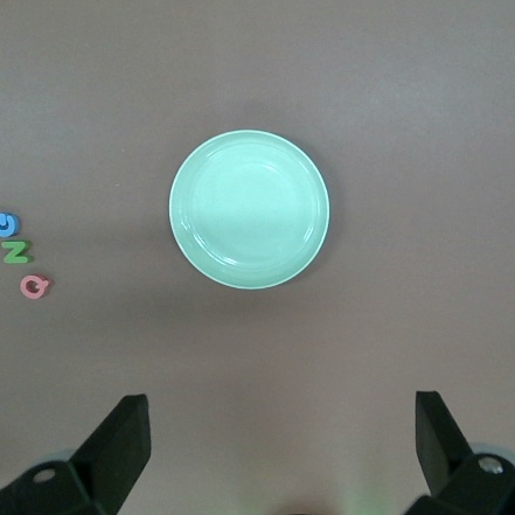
Q: In the wrist view, how should the gripper be shifted to sit in line with the green plate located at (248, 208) (inches)?
A: 2.6 inches to the left, 1.9 inches up.
Q: How far is the green plate beyond where the jaws currently end, along the gripper axis (inches)?
A: Around 16.7 inches.
